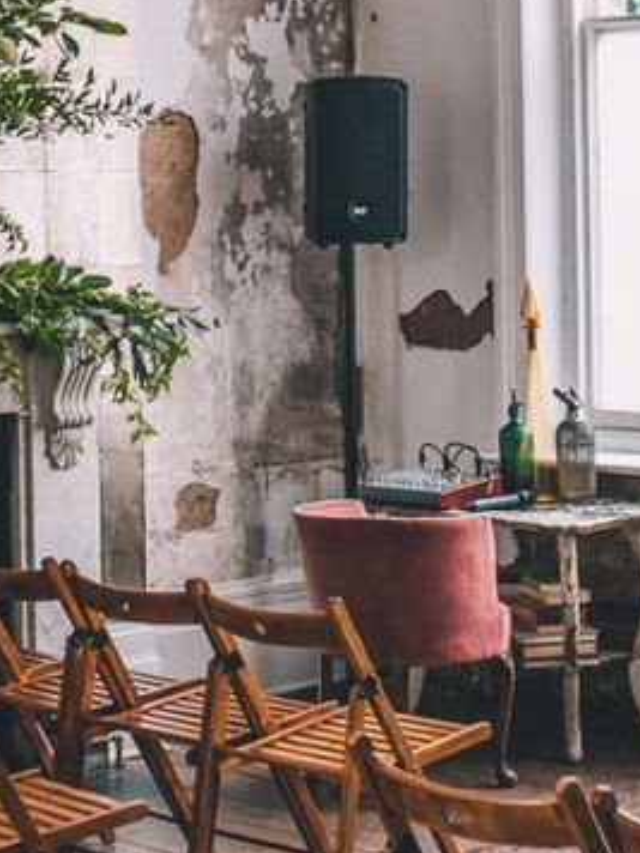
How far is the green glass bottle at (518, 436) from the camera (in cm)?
793.8
